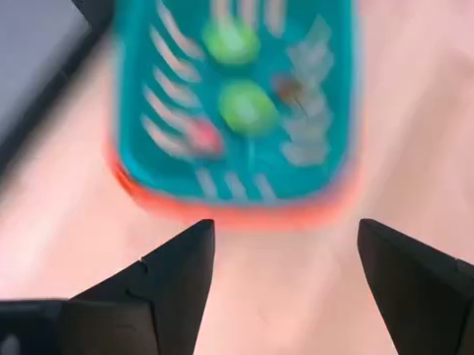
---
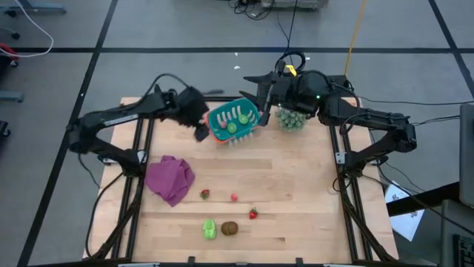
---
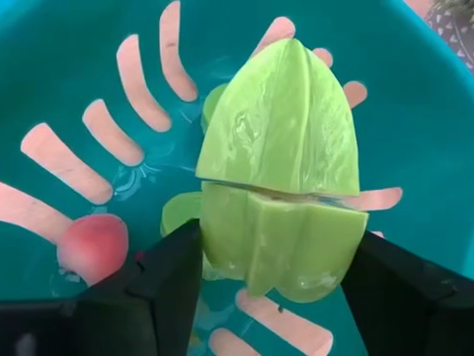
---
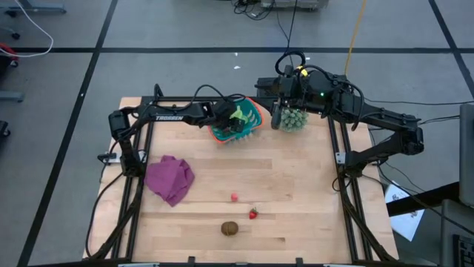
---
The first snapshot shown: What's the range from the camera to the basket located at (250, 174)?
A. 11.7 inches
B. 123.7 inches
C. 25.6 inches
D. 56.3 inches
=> A.
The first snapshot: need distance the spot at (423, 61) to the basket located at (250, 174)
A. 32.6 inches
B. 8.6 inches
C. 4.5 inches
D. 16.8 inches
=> B.
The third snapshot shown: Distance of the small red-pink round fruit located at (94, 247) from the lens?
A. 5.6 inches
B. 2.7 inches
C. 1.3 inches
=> A.
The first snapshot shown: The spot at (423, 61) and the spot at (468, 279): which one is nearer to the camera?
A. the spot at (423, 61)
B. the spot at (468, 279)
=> B.
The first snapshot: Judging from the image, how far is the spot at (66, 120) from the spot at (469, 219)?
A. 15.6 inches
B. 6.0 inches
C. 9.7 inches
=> A.
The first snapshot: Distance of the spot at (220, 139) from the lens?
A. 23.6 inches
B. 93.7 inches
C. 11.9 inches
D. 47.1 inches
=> C.
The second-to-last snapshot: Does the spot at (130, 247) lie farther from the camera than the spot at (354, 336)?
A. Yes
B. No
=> A.
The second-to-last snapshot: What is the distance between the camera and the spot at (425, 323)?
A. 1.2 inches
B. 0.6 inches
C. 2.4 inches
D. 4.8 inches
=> C.
